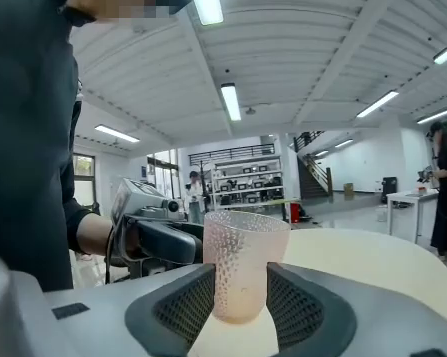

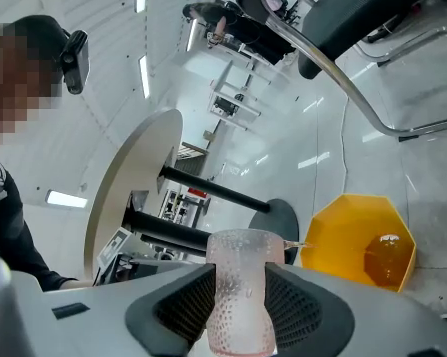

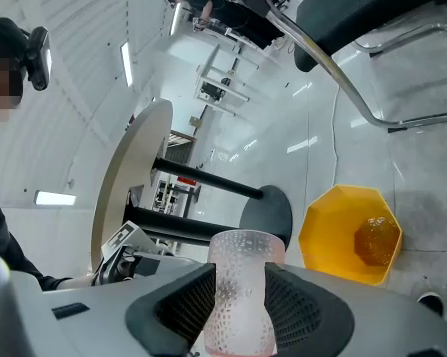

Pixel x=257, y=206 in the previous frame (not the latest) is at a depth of 3.3 feet.
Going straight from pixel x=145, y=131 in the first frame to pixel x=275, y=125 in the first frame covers 11.6 feet.
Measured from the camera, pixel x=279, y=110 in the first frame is 11.4 feet away.
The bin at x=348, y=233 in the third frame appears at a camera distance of 1.3 feet.
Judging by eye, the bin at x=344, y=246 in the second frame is 1.0 feet from the camera.
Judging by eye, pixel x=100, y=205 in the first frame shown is 12.0 feet from the camera.
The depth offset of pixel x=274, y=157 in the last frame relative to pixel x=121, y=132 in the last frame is -10.1 feet.
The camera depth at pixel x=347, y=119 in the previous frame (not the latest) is 1.9 feet.
